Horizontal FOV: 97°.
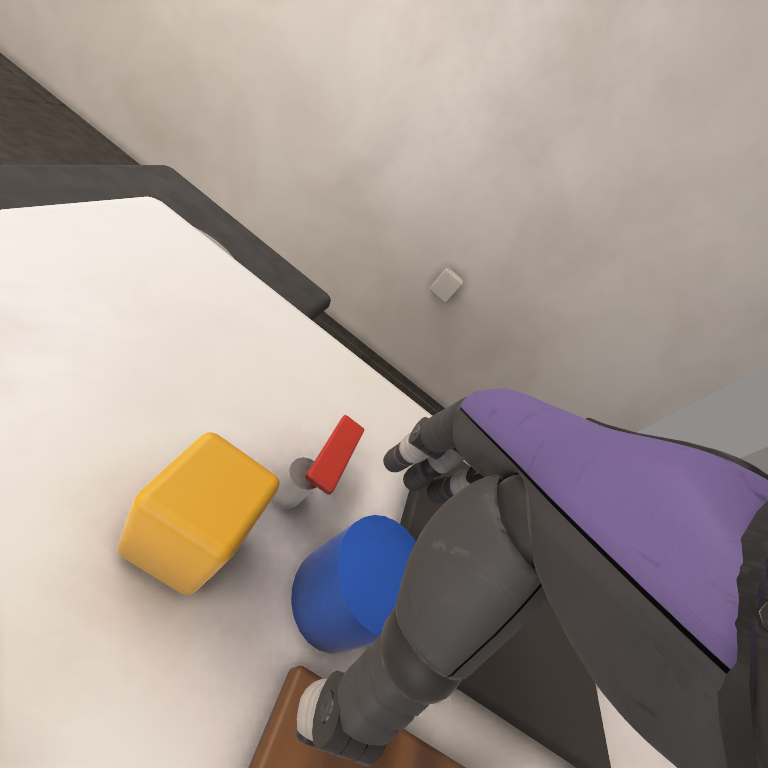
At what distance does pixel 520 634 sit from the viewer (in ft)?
0.75

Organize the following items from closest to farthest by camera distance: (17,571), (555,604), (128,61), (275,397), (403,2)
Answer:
(555,604)
(17,571)
(275,397)
(403,2)
(128,61)

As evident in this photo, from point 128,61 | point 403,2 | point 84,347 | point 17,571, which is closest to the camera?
point 17,571

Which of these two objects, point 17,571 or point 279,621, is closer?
point 17,571

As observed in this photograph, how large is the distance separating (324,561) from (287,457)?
0.267 feet

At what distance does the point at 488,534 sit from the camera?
0.07m

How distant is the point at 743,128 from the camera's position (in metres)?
1.02

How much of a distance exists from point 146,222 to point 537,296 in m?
1.44

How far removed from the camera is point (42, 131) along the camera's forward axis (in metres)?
1.36

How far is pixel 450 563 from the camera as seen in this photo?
0.08 meters

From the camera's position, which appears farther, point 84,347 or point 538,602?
point 84,347

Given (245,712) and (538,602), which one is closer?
(538,602)

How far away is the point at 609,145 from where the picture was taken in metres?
1.12

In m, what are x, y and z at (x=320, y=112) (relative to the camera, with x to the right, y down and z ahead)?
(-0.242, -1.036, 1.293)

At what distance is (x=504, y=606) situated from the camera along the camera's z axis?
0.235 feet

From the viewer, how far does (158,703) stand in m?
0.13

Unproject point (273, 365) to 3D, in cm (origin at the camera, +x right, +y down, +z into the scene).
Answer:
(-8.7, -1.5, 26.8)

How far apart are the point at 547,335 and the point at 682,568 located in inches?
63.77

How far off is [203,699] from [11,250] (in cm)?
26.4

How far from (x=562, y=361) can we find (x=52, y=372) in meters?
1.68

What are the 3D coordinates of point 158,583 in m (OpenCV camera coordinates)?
(-0.100, 0.088, 0.150)

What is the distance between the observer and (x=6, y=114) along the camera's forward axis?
4.285 feet

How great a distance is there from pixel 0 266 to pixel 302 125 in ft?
4.88
